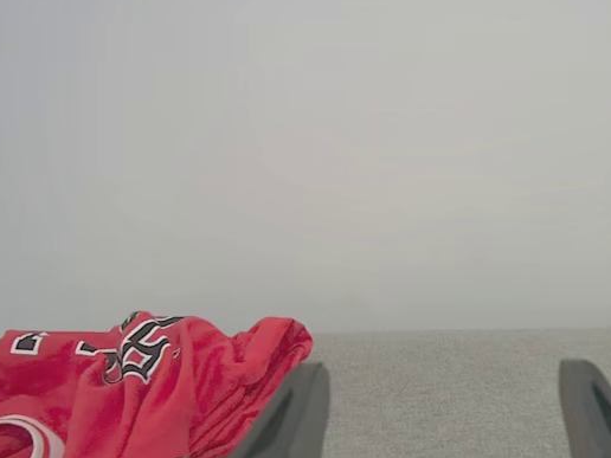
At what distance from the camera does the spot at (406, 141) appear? Around 60 centimetres.
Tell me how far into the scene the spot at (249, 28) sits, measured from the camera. Around 58 centimetres.
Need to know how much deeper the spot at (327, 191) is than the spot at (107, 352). Around 27 centimetres.
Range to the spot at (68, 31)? Around 59 centimetres.
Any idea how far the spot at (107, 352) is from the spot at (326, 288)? Around 33 centimetres.
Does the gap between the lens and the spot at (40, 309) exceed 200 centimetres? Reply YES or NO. NO.
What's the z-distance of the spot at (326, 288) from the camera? Around 65 centimetres.
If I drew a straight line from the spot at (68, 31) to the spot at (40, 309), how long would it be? Around 28 centimetres.
